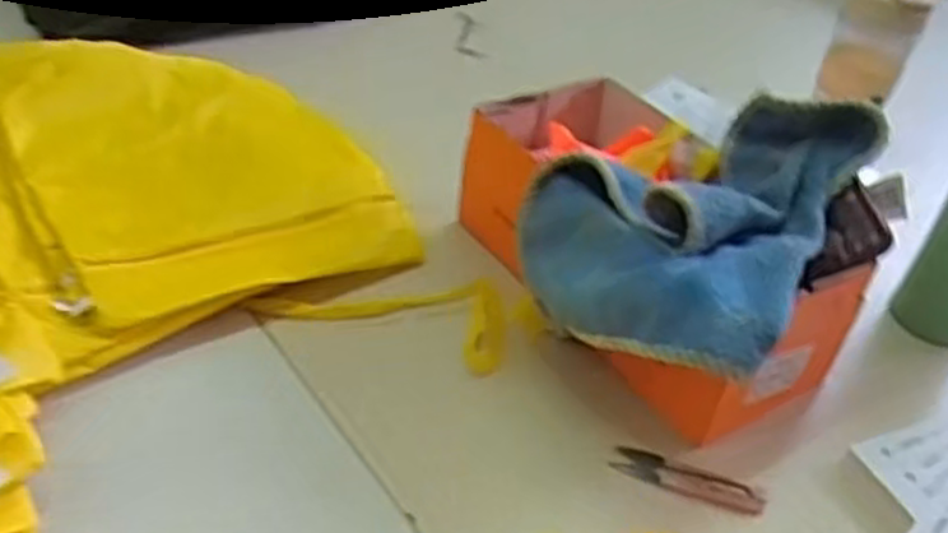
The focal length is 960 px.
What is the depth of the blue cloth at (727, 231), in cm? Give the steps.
Edge pixels: (525, 280), (887, 121)
True size ≈ 27.7 cm
Apparent size = √((887 − 525)² + (280 − 121)²) = 395 px
Depth = focal length × true size / apparent size = 960 × 27.7 / 395 = 67.3 cm
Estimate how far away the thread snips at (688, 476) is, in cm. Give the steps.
Edge pixels: (618, 454), (766, 504)
True size ≈ 10.3 cm
Apparent size = √((766 − 618)² + (504 − 454)²) = 156 px
Depth = focal length × true size / apparent size = 960 × 10.3 / 156 = 63.4 cm
